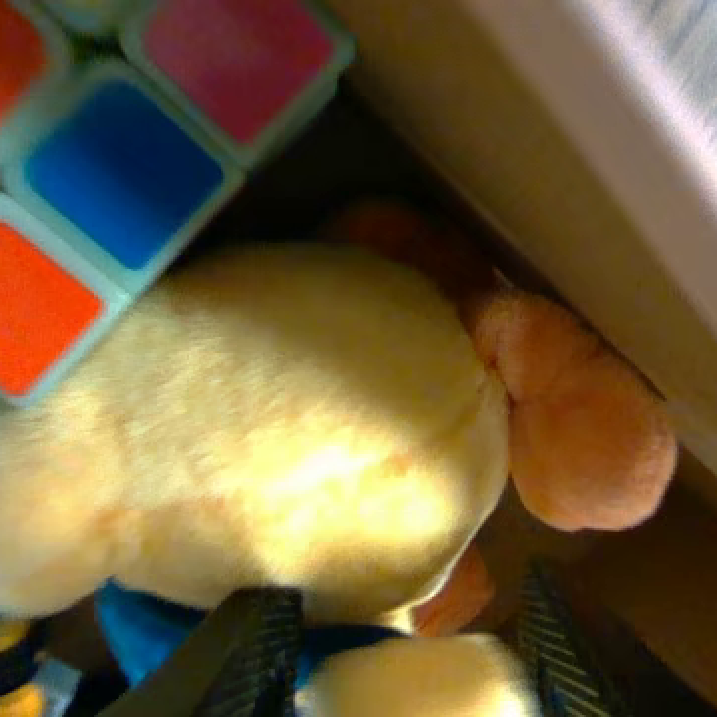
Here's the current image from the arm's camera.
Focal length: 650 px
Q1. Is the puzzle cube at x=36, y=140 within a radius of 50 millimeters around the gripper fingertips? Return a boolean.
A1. False

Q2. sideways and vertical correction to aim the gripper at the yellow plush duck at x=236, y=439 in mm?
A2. 21 millimeters to the left and 29 millimeters up, then it's aligned.

